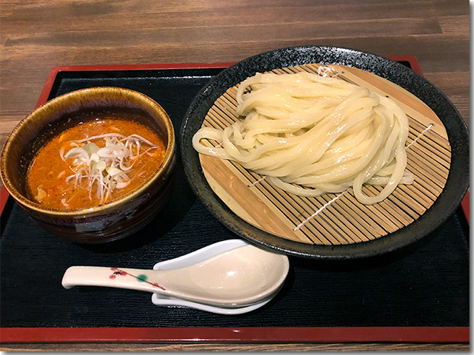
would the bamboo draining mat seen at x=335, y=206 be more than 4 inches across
yes
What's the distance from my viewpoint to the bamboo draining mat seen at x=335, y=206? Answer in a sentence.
The bamboo draining mat seen at x=335, y=206 appears at a camera distance of 42.1 centimetres.
